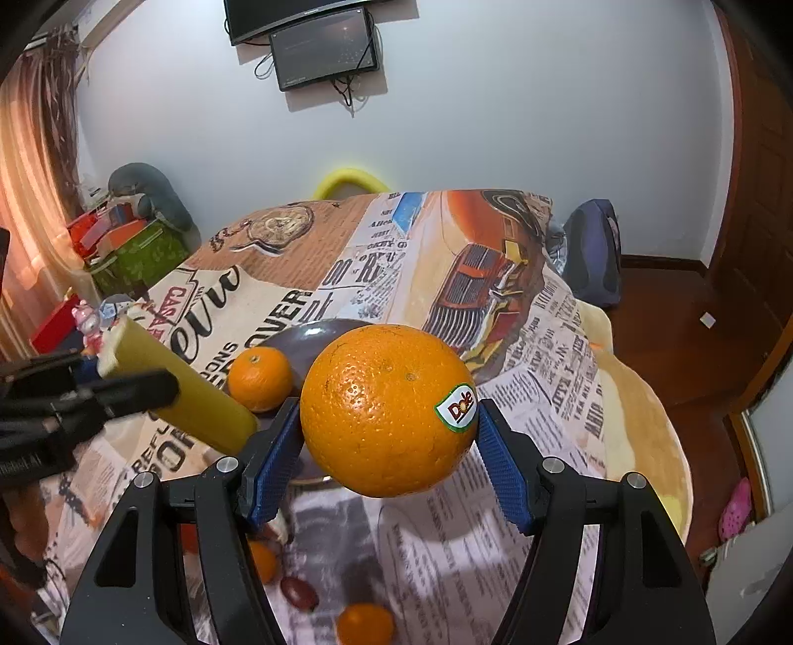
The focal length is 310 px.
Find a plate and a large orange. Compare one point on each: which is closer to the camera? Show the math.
Plate: pixel (298, 343), depth ~ 32.4 cm
Large orange: pixel (389, 410), depth ~ 9.0 cm
Compare the depths: 9.0 < 32.4
Answer: large orange
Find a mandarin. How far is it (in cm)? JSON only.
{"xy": [259, 380], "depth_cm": 24.7}
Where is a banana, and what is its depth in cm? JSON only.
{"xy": [205, 408], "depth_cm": 14.3}
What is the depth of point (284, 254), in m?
0.482
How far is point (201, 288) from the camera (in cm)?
45.0
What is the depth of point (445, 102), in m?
0.928
